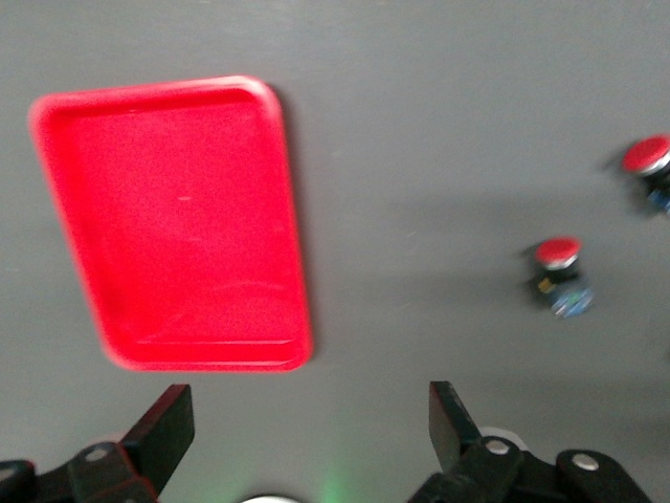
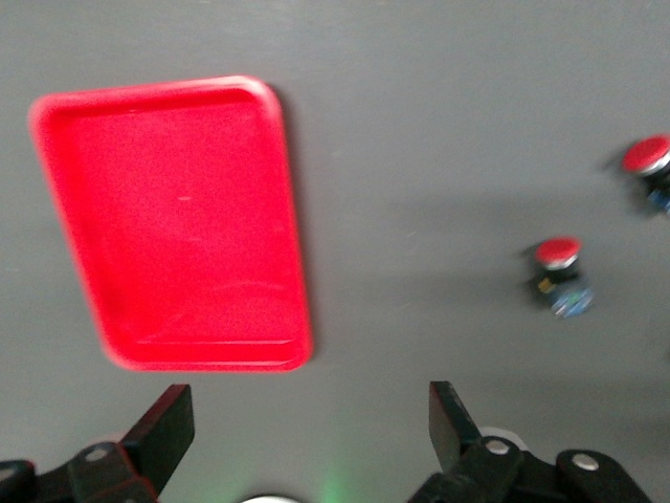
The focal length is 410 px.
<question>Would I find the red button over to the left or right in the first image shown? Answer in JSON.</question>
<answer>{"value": "right"}</answer>
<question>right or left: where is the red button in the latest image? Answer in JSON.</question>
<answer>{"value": "right"}</answer>
